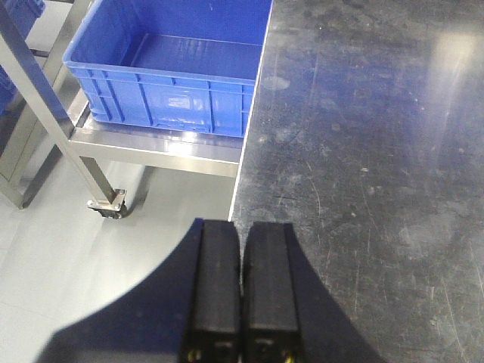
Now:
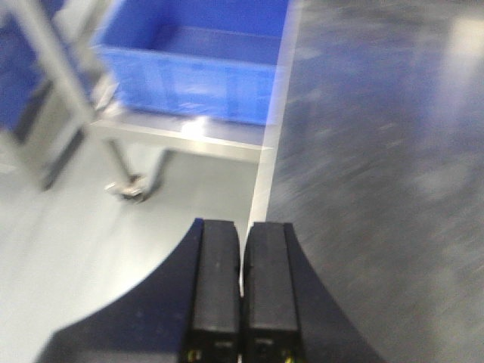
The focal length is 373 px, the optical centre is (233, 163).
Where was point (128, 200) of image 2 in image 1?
[109, 217]
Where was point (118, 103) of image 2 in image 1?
[95, 119]
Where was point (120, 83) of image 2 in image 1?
[95, 99]
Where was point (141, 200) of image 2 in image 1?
[123, 216]
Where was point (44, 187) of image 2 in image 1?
[21, 206]
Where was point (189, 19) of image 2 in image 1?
[167, 28]
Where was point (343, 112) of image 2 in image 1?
[323, 149]
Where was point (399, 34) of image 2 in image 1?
[382, 58]
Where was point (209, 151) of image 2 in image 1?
[191, 168]
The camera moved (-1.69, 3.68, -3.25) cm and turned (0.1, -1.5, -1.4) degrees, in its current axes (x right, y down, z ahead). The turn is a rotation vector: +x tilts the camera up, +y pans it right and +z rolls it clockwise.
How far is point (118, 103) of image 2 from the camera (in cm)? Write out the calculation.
Same point in image 1: (95, 119)
Lens distortion: small
Without the rotation = (95, 119) rotated by (-0.1, 1.5, 1.4) degrees = (107, 117)
Shift in y = 117 - 103 = 14 px
Pixels from centre = 117 - 163 = -46 px
Depth = (focal length * move down - pixels from centre * move ahead) / shift = (373 * 3.68 - (-46) * (-3.25)) / 14 = (1372.64 - 149.5) / 14 = 1223.14 / 14 = 87.4 cm
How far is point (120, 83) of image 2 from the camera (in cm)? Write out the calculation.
Same point in image 1: (95, 99)
Lens distortion: small
Without the rotation = (95, 99) rotated by (-0.1, 1.5, 1.4) degrees = (108, 97)
Shift in y = 97 - 83 = 14 px
Pixels from centre = 97 - 163 = -66 px
Depth = (focal length * move down - pixels from centre * move ahead) / shift = (373 * 3.68 - (-66) * (-3.25)) / 14 = (1372.64 - 214.5) / 14 = 1158.14 / 14 = 82.7 cm
